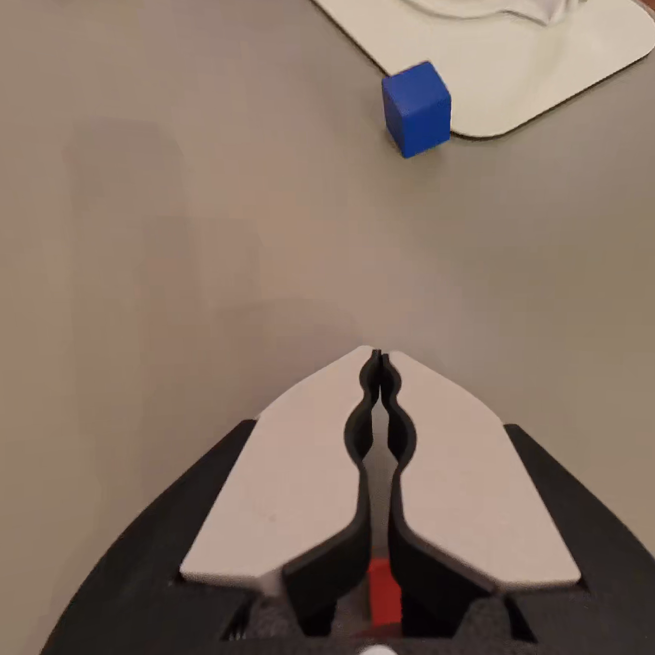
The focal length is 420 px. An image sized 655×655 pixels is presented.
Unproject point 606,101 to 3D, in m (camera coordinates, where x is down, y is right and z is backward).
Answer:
(-0.126, 0.159, -0.239)

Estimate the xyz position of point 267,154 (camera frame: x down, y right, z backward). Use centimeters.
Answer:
(-8.4, -2.8, -23.0)

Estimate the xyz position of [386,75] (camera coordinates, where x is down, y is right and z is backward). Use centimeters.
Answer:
(-13.8, 3.6, -25.3)

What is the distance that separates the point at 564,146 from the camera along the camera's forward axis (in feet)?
0.739

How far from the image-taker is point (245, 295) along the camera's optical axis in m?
0.194

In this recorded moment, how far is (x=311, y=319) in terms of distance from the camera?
0.187 m

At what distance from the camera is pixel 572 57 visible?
249 mm

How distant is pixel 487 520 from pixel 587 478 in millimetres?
113

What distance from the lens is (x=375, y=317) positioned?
0.186 meters

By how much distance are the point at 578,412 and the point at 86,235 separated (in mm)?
229

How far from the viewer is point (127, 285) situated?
0.653ft

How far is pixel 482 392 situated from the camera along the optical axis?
0.167 meters

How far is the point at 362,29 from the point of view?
26.4 centimetres

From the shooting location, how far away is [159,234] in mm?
211
